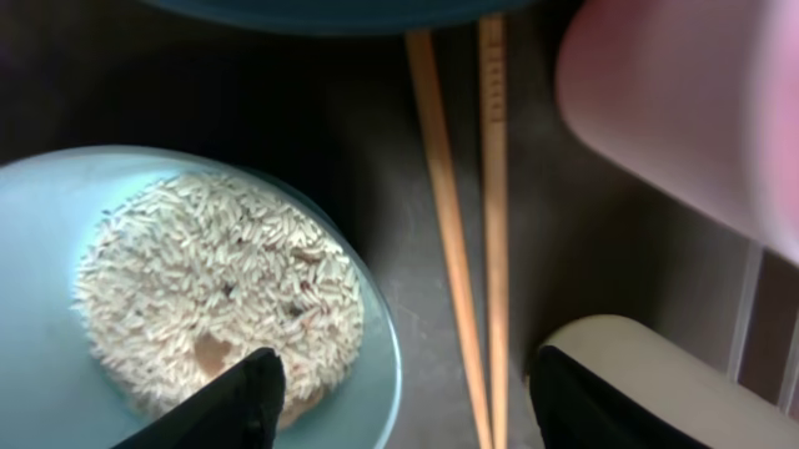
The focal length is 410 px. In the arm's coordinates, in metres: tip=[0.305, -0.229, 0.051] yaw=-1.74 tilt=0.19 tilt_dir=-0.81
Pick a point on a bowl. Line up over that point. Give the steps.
Bowl: at (65, 410)
Going straight down, the gripper lands at: (382, 272)
Offset right in the picture ≈ -0.098 m
Offset up in the picture ≈ -0.031 m
Picture right, in the arm's axes = (cos(yaw), sin(yaw)) = (cos(-1.74), sin(-1.74)) = (-0.168, -0.986)
Picture up, in the arm's axes = (-sin(yaw), cos(yaw)) = (0.986, -0.168)
Move = offset right × picture right + offset up × picture up = -0.098 × (-0.168, -0.986) + (-0.031) × (0.986, -0.168) = (-0.014, 0.102) m
Target = tip + move = (0.305, -0.229) + (-0.014, 0.102) = (0.291, -0.127) m
Distance to move = √((-0.014)² + 0.102²) = 0.103 m
Already lined up (within 0.02 m)? 0.103 ≥ 0.02, so no
